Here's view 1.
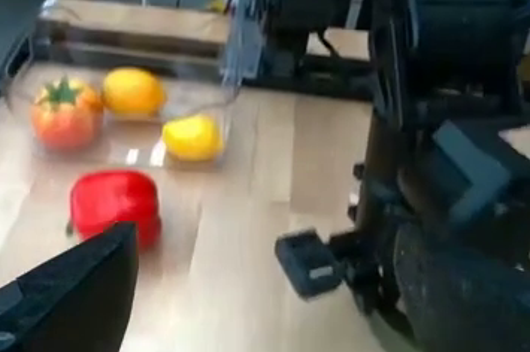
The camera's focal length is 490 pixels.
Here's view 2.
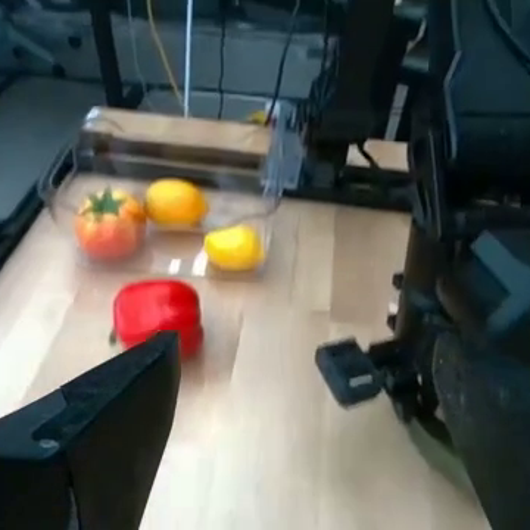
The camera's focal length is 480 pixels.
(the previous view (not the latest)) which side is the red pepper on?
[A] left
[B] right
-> A
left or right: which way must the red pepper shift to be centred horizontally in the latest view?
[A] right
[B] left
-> A
